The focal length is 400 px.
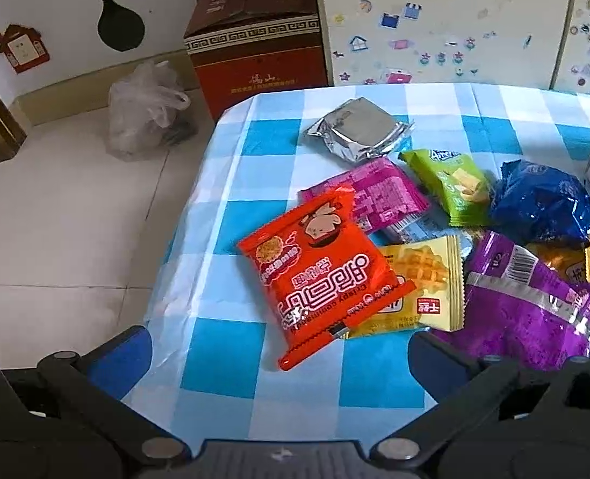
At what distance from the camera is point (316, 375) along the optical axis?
0.807 ft

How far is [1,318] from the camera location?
2.124ft

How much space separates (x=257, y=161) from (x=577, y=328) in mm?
295

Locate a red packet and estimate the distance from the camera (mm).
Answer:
[321, 268], 253 mm

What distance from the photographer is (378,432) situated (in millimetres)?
219

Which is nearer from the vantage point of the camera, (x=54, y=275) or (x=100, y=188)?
(x=54, y=275)

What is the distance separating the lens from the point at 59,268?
692mm

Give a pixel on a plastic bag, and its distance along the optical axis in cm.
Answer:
(143, 107), 70.5 cm

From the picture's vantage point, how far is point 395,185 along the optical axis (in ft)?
0.940

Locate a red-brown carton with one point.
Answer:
(256, 32)

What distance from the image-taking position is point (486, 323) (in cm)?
21.5

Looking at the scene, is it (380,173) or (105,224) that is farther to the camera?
(105,224)

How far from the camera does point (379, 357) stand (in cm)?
24.6

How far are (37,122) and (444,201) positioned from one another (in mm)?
1204

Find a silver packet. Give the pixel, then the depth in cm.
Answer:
[355, 129], 33.2 cm

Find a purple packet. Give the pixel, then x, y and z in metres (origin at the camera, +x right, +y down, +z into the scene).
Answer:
(530, 311), at (0.138, 0.042, 0.202)

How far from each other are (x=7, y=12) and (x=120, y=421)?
1.137m

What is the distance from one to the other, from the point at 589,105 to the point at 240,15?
482mm

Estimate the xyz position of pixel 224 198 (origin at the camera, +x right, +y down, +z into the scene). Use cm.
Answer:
(-6.1, -3.5, 34.4)

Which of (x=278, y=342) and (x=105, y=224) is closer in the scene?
(x=278, y=342)

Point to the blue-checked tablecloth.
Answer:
[240, 386]

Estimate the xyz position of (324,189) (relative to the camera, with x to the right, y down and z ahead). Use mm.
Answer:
(24, -40, 316)

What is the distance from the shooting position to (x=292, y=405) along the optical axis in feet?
0.779
